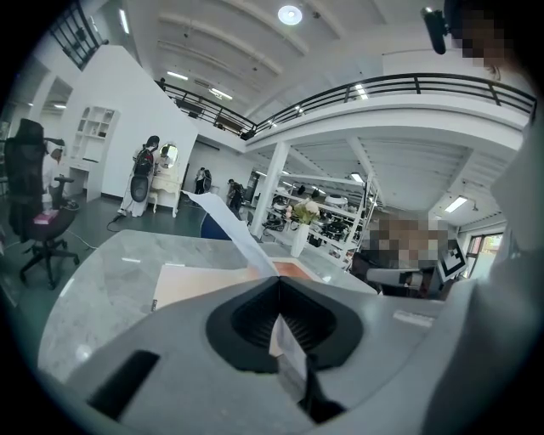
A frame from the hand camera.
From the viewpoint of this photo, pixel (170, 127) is 199.6 centimetres away.
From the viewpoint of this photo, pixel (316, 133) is 204.0 centimetres away.
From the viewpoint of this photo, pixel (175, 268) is 32.3 centimetres away.
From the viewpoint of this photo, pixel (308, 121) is 213.2 centimetres away.
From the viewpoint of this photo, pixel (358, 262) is 132.7 centimetres away.
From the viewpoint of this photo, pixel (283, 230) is 294.4 centimetres away.
